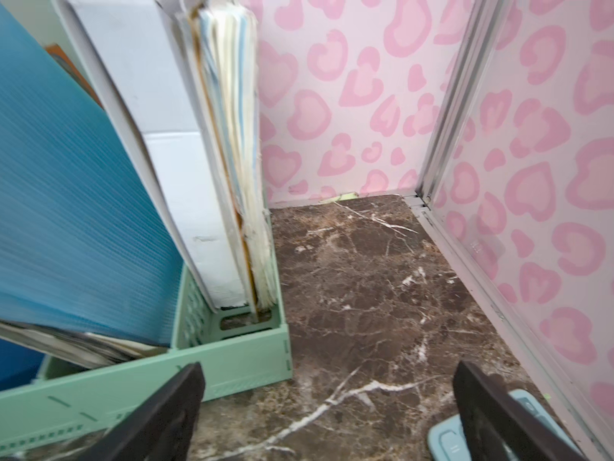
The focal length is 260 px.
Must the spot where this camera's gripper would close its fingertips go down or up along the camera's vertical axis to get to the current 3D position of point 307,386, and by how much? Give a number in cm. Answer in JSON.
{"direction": "down", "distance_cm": 9.7}

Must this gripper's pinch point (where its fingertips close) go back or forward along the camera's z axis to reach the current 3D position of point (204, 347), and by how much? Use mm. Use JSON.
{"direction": "forward", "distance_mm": 105}

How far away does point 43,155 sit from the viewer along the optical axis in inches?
6.21

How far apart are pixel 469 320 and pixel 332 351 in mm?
180

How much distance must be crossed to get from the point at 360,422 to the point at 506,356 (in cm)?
18.5

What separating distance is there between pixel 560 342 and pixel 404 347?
228 millimetres

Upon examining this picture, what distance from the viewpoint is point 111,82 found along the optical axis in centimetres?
16.2

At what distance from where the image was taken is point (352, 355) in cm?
28.1

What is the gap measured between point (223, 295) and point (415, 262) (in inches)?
10.50

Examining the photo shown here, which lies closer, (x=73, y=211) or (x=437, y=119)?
(x=73, y=211)

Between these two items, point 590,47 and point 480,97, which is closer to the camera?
point 590,47

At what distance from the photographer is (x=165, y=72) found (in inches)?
6.33

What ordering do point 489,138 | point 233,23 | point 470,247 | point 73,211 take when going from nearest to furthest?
point 233,23, point 73,211, point 489,138, point 470,247

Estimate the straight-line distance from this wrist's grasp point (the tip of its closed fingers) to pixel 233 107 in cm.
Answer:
15.3

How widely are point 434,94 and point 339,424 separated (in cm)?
46.5

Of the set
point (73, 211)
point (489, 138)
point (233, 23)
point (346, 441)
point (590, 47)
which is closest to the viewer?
point (233, 23)

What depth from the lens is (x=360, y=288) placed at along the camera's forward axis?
342mm

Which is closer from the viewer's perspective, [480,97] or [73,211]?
[73,211]

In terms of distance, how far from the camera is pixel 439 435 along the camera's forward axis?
0.218 metres

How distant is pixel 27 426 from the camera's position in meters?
0.218

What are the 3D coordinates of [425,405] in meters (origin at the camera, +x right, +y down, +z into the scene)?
(0.118, 0.162, 0.246)

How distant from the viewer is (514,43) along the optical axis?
0.331m

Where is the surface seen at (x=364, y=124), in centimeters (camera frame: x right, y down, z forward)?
(9.9, -16.8, 43.3)

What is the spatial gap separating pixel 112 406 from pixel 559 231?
0.515 metres

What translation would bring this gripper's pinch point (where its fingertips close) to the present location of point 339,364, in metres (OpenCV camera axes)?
(0.028, 0.084, 0.181)

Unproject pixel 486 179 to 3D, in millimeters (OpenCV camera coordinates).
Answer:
(299, -79, 407)

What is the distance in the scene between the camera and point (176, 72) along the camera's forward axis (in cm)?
16.1
